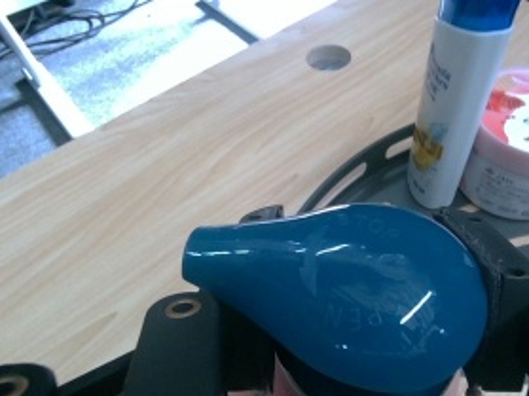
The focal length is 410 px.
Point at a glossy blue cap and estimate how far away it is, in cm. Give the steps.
Position in the image: (347, 285)
Endpoints: (191, 235), (482, 332)
Span in the image = √((482 - 191)² + (332 - 235)²) = 307 px
Actual span ≈ 5.8 cm
Depth = focal length × actual span / span in the image = 410 × 5.8 / 307 = 7.7 cm
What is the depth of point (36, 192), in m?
0.359
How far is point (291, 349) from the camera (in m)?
0.075
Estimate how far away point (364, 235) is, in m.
0.078
